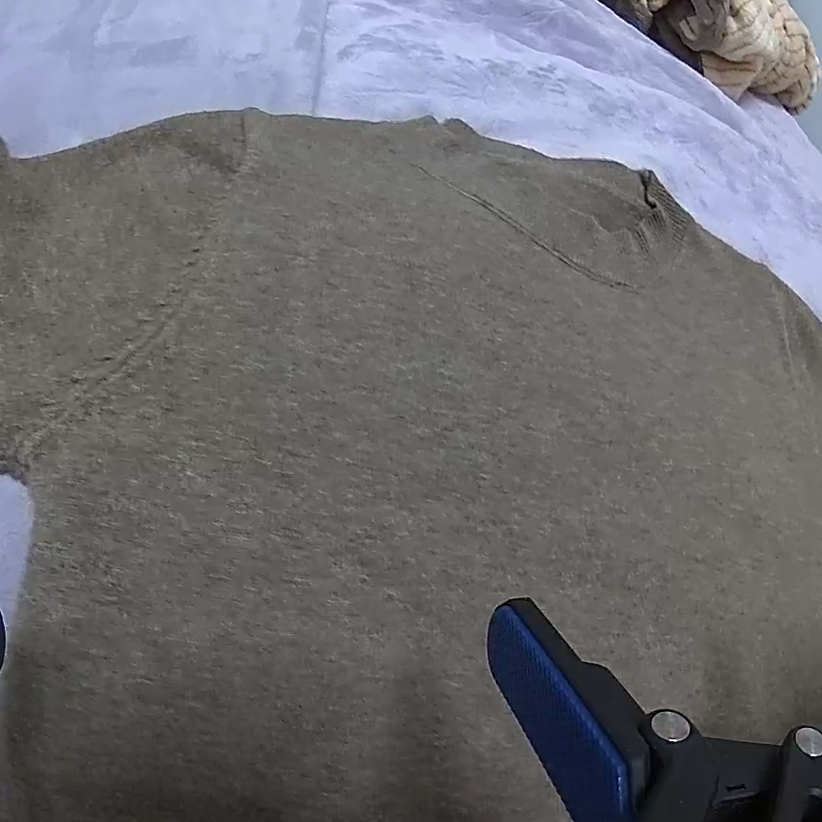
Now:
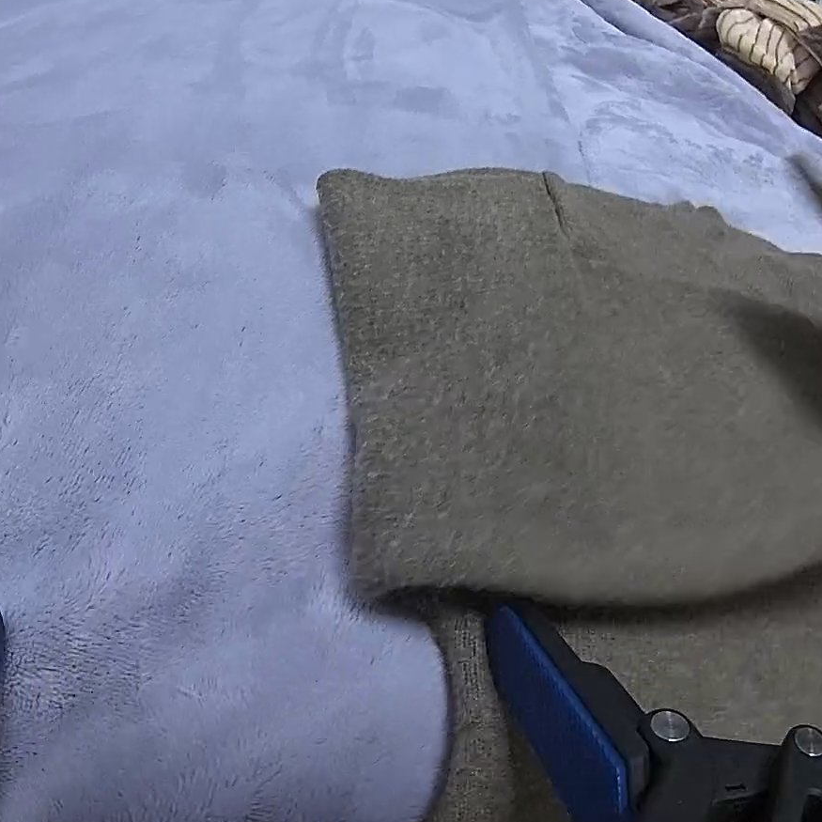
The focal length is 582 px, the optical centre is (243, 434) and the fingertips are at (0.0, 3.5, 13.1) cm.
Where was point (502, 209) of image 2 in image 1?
[185, 149]
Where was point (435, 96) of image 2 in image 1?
[178, 46]
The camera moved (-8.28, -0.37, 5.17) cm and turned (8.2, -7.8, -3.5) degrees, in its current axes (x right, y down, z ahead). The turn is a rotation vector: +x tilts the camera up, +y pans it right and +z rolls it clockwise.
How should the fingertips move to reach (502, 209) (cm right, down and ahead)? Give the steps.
Same point in image 1: (185, 149)
Lens distortion: too large to triangulate
Estimated depth ≈ 19.1 cm
Right of the camera ≈ 9.7 cm
Down from the camera ≈ -8.4 cm
From the fingertips = (right, down, depth) − fingertips = (9.7, -8.4, 19.1) − (0.0, 3.5, 13.1) = (9.7, -11.9, 6.0) cm
Is that point where the fingertips would close? no
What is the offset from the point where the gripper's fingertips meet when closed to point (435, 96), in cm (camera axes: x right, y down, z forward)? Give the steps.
Same point in image 1: (178, 46)
Lens distortion: too large to triangulate
Estimated depth ≈ 24.7 cm
Right of the camera ≈ 9.7 cm
Down from the camera ≈ -17.1 cm
From the fingertips = (right, down, depth) − fingertips = (9.7, -17.1, 24.7) − (0.0, 3.5, 13.1) = (9.7, -20.6, 11.6) cm
Is that point where the fingertips would close? no
